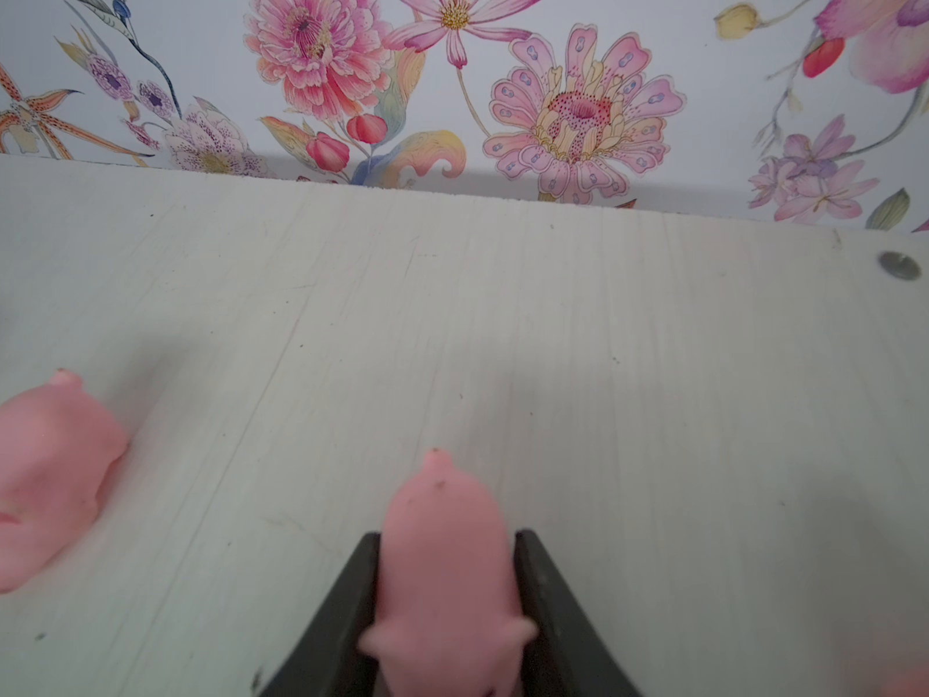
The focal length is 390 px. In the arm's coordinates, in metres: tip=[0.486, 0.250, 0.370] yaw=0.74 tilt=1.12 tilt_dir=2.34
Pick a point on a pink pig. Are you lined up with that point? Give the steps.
Pink pig: at (450, 632)
Going straight down, the gripper lands at: (449, 556)
Gap right in the image ~ 0.001 m
Gap up in the image ~ -0.015 m
Image right, in the arm's axes = (cos(yaw), sin(yaw)) = (cos(0.74), sin(0.74)) = (0.738, 0.674)
Image up, in the arm's axes = (-sin(yaw), cos(yaw)) = (-0.674, 0.738)
Move = gap right * image right + gap up * image up = 0.001 * (0.738, 0.674) + (-0.015) * (-0.674, 0.738) = (0.011, -0.010) m
New position = tip + move = (0.486, 0.250) + (0.011, -0.010) = (0.497, 0.240) m
Length of the move = sqrt(0.011**2 + (-0.010)**2) = 0.015 m
Lined up (within 0.02 m)? 0.015 < 0.02, so yes
